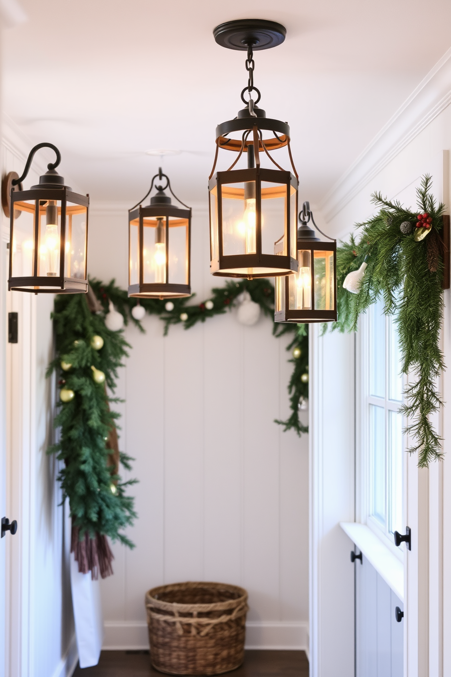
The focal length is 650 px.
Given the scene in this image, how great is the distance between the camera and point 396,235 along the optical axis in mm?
1765

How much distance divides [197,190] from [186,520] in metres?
1.93

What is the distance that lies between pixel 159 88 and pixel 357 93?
24.6 inches

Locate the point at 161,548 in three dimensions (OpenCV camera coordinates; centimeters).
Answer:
(-38, 125, 387)

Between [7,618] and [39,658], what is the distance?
1.13 ft

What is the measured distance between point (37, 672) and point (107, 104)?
2412mm

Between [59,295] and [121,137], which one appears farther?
[59,295]

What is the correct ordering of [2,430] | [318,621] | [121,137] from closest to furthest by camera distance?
1. [2,430]
2. [121,137]
3. [318,621]

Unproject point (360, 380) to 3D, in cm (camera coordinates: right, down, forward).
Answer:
(70, 22, 336)

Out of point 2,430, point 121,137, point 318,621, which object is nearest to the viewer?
point 2,430

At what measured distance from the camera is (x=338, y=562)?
132 inches

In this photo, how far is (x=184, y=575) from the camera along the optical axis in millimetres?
3869

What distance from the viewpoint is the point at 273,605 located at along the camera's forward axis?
3.87m

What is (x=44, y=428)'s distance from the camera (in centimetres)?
314

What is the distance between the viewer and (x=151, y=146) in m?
2.64

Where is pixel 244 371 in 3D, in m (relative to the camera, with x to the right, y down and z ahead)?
(0.11, 0.20, 3.89)

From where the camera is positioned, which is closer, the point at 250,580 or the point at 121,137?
the point at 121,137

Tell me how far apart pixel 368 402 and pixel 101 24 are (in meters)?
2.21

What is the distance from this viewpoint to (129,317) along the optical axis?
3.86m

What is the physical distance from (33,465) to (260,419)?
147 cm

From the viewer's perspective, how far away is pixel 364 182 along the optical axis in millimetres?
2812

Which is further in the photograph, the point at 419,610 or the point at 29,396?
the point at 29,396

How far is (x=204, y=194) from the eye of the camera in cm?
358
